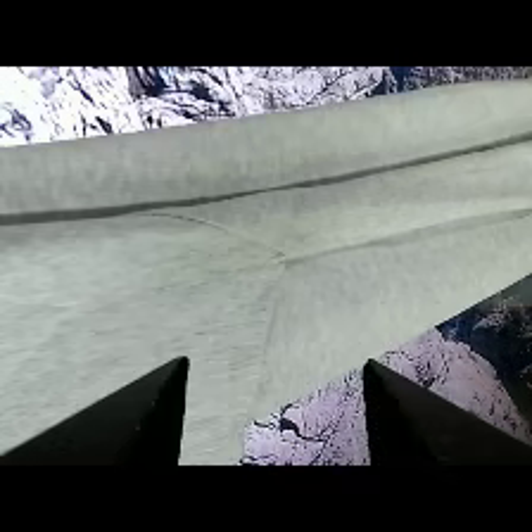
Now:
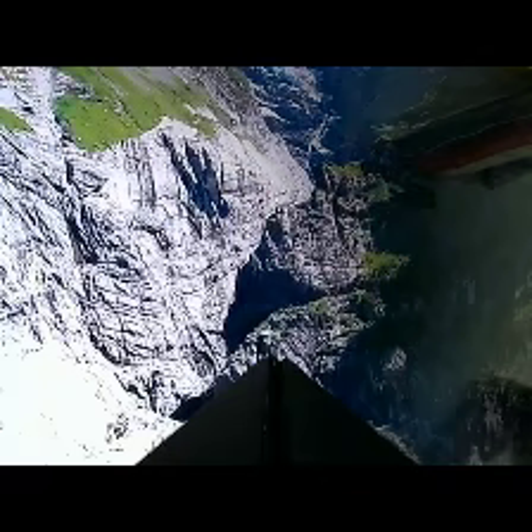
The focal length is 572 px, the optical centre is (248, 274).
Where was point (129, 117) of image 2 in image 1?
out of view
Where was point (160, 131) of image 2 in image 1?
out of view
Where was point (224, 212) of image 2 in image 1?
out of view
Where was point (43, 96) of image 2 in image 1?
out of view
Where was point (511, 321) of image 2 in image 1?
out of view
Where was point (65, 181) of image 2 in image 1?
out of view
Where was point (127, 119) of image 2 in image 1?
out of view
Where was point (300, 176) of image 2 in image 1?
out of view
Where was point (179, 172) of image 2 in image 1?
out of view
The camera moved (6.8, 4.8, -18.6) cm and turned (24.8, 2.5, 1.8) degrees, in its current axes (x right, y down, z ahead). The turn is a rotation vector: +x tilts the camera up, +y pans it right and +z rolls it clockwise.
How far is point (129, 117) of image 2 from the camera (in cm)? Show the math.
Same point in image 1: out of view, so can't triangulate
Depth ≈ 53.3 cm
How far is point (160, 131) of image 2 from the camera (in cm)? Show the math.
Same point in image 1: out of view, so can't triangulate
Depth ≈ 55.0 cm
